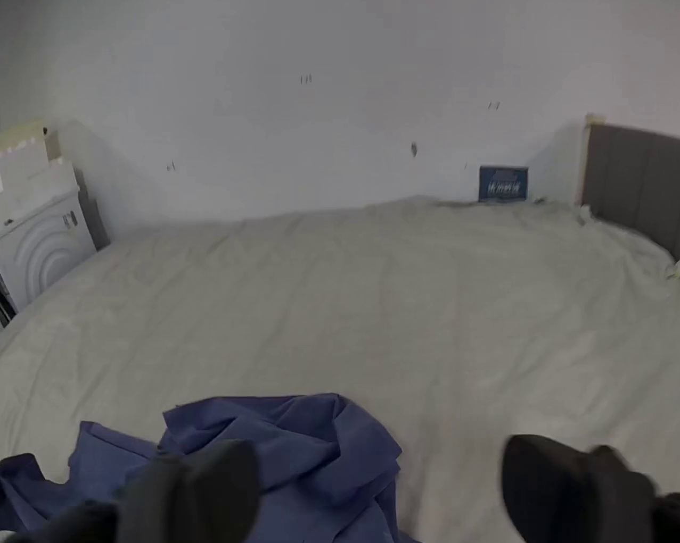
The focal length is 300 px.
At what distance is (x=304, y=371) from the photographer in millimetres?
357

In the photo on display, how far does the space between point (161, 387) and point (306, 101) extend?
0.94 m

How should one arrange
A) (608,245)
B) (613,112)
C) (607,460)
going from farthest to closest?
1. (613,112)
2. (608,245)
3. (607,460)

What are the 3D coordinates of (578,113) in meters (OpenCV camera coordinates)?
(0.783, -0.583, 0.732)

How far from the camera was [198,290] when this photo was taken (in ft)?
1.97

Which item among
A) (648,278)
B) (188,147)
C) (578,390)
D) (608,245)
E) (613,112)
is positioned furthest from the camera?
(188,147)

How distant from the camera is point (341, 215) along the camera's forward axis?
0.92m

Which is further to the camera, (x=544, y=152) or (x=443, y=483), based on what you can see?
(x=544, y=152)

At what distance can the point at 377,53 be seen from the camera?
0.82 metres

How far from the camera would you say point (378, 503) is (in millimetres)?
195

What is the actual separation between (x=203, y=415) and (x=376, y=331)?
0.807 ft

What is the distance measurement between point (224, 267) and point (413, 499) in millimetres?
622

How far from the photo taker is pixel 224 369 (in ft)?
1.25

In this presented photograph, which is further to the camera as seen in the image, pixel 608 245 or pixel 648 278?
pixel 608 245

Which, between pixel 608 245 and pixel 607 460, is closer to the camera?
pixel 607 460

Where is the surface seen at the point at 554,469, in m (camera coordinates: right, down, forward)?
(0.057, 0.053, 0.055)

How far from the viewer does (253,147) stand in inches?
41.19

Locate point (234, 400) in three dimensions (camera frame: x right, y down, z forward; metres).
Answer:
(-0.126, 0.144, 0.317)

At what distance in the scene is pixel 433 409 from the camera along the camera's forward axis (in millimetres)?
278

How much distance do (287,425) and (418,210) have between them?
732 millimetres

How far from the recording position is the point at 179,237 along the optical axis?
40.47 inches

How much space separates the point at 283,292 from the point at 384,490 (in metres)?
0.39

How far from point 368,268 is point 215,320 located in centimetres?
29.0
